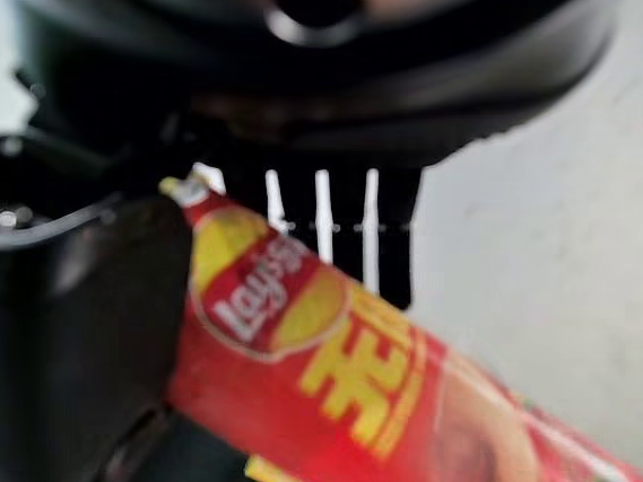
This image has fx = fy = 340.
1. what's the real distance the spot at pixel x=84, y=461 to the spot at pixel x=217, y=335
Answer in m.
around 0.034 metres
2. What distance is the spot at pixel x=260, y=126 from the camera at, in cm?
around 6.2 centimetres
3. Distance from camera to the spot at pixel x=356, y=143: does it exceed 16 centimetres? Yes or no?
no
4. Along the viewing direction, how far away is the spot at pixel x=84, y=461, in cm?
around 6.8 centimetres
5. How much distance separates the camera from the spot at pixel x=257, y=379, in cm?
around 7.6 centimetres
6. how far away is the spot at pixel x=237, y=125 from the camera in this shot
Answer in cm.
around 6.3 centimetres
